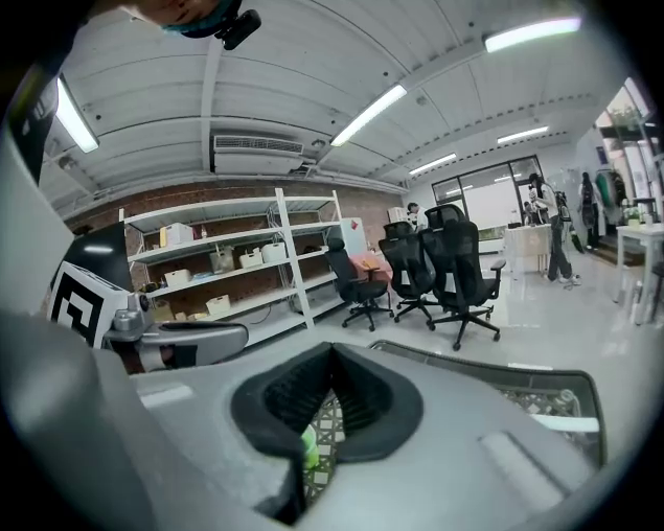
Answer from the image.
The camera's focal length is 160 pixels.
more remote of pixel (375, 176) and pixel (232, 290) = pixel (375, 176)
pixel (358, 291) distance to camera = 1.8 m
depth at pixel (222, 185) = 2.1 m
camera-to-pixel (376, 146) distance = 2.7 m
